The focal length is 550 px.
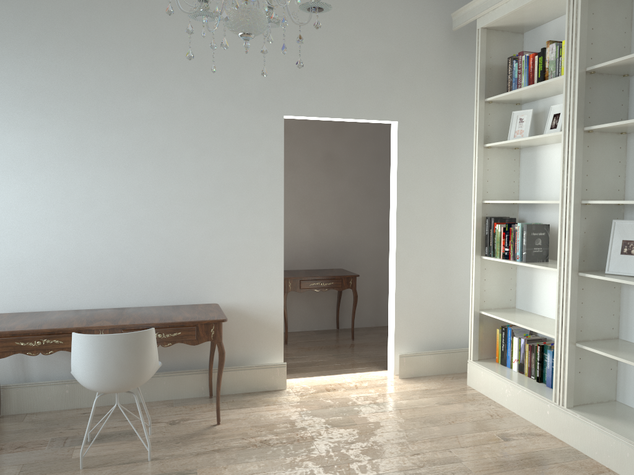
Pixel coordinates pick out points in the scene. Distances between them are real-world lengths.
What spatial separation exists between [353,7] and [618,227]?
2413 mm

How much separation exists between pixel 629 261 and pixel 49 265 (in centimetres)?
351

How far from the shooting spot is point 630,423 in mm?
2946

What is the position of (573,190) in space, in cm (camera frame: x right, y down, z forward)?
(144, -26, 308)

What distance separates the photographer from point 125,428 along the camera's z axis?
3.32m

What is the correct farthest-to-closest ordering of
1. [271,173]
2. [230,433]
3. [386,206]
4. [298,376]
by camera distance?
[386,206] → [298,376] → [271,173] → [230,433]

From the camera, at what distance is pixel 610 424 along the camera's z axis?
9.61 feet

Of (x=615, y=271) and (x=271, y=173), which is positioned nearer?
(x=615, y=271)

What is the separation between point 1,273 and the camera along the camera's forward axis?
3.53 metres

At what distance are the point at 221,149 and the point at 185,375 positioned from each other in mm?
1598

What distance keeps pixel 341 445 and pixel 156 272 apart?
1.71 metres

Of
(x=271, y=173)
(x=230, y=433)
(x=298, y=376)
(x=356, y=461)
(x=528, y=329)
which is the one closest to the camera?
(x=356, y=461)

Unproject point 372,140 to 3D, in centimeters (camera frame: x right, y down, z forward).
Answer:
(60, -105, 592)

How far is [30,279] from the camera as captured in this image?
3586 millimetres

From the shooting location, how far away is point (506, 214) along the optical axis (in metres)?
4.11

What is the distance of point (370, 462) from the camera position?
9.51ft

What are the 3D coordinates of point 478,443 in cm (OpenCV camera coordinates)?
(92, 118, 314)

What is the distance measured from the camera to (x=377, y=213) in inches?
236

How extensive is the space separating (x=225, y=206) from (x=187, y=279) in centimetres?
57

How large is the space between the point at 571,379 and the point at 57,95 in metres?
3.61

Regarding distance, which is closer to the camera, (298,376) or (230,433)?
(230,433)

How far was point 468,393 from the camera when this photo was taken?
397 cm
